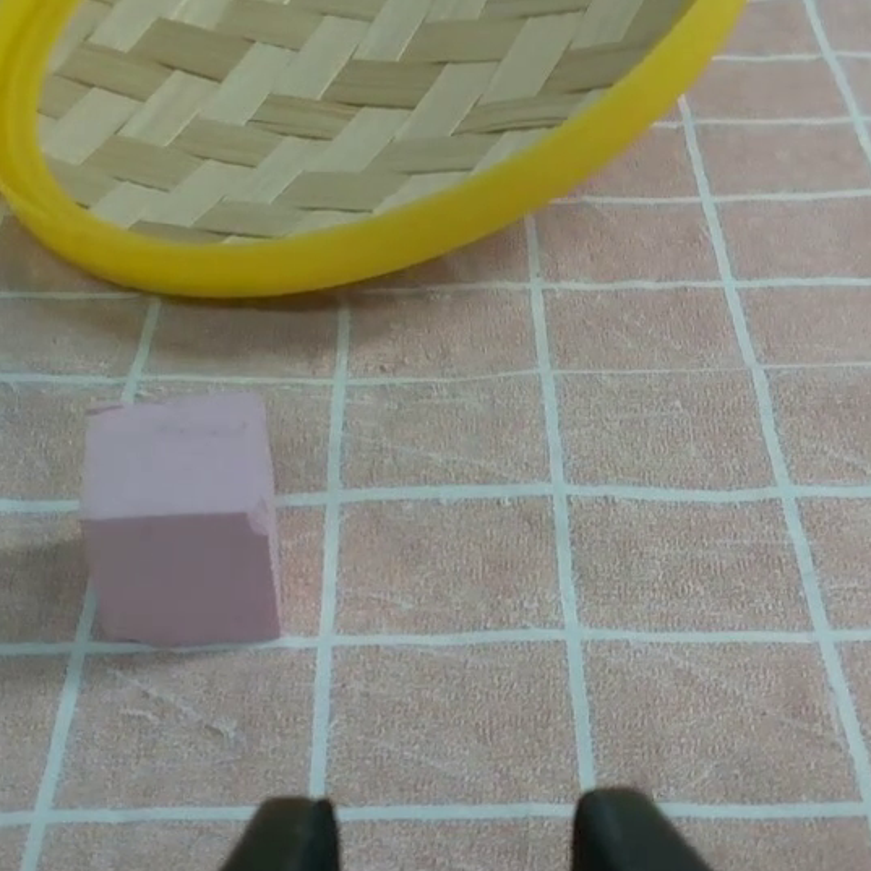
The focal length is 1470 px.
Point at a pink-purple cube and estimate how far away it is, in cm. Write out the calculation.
Location: (175, 490)
Edges: (171, 401), (186, 644)
Apparent size = sqrt((186 - 171)^2 + (644 - 401)^2) = 243 px
True size ≈ 4.7 cm
Depth = focal length * true size / apparent size = 1470 * 4.7 / 243 = 28.4 cm
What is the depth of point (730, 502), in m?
0.31
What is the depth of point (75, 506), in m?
0.32
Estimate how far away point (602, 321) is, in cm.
35.6
